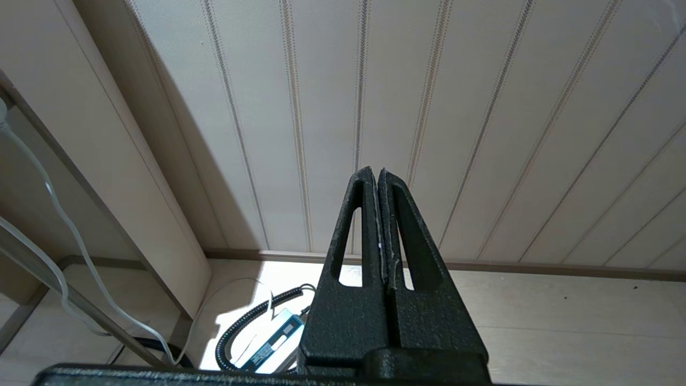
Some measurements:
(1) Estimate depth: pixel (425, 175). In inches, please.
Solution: From the viewpoint of this photo, pixel (425, 175) is 30.9 in away.
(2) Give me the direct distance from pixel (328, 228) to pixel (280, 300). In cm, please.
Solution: The 3D distance between pixel (328, 228) and pixel (280, 300) comes to 26.0 cm.
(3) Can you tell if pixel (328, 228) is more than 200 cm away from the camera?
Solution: No.
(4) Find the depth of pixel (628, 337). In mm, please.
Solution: Relative to the camera, pixel (628, 337) sits at a depth of 982 mm.
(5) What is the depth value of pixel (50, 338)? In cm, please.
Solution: Pixel (50, 338) appears at a camera distance of 93.7 cm.
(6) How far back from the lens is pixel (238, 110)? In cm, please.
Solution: Pixel (238, 110) appears at a camera distance of 68.9 cm.
